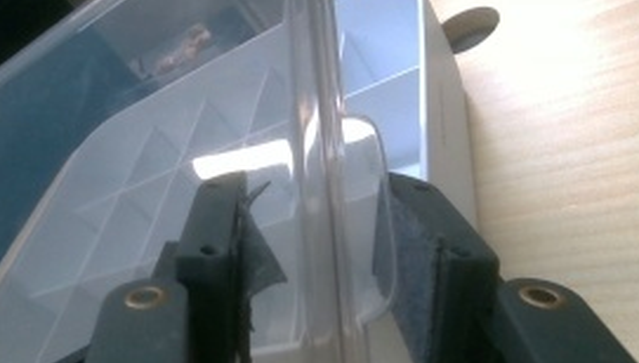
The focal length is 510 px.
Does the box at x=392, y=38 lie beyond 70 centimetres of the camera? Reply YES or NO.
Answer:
NO
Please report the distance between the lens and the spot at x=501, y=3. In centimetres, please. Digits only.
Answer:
36.1
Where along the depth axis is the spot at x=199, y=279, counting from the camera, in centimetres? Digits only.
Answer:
7.4
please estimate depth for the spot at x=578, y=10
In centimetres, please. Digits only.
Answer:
31.6
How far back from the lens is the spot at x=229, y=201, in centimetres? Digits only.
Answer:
9.4
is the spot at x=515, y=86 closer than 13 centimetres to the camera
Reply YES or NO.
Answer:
NO
